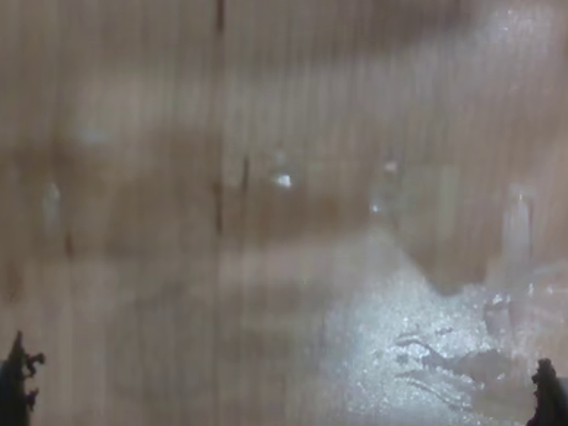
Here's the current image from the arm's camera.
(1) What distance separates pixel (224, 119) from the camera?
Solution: 6.5 inches
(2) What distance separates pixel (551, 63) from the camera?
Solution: 6.5 inches
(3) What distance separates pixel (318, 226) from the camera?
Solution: 6.7 inches
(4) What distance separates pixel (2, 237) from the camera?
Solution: 6.6 inches
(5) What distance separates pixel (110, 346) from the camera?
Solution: 6.9 inches
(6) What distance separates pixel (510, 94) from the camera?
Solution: 6.5 inches
